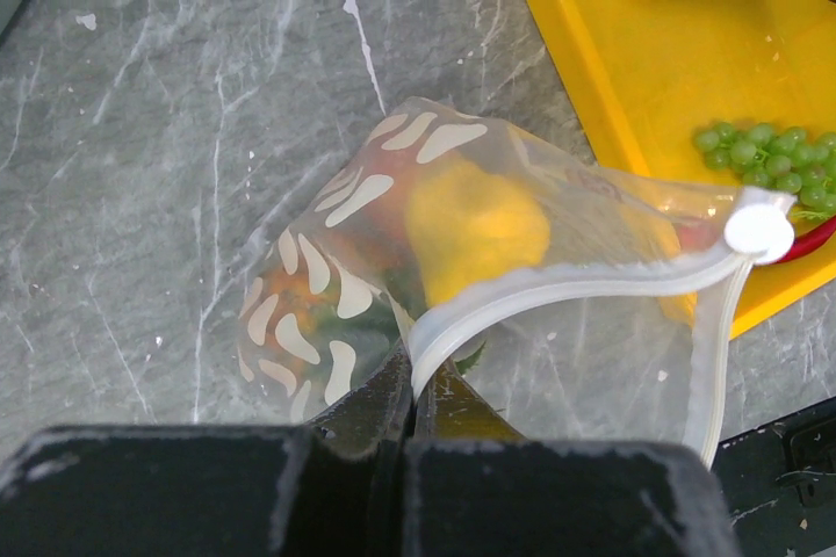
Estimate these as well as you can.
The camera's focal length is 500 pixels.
Prompt: Is the yellow tray at column 670, row 64 farther than 250 mm from the gripper's fingertips by straight-line distance?
[a] No
[b] Yes
Response: b

Prompt: Going by the picture alone, is the red chili at column 814, row 238 up or down from the yellow tray at column 670, row 64? Select one.
[a] down
[b] up
Response: a

Prompt: For horizontal centring in the photo, must the red chili at column 814, row 238 travel left or right?
[a] right
[b] left
Response: b

Prompt: If the gripper moves 460 mm forward, will its fingertips overshoot the red chili at column 814, row 238?
[a] No
[b] Yes
Response: b

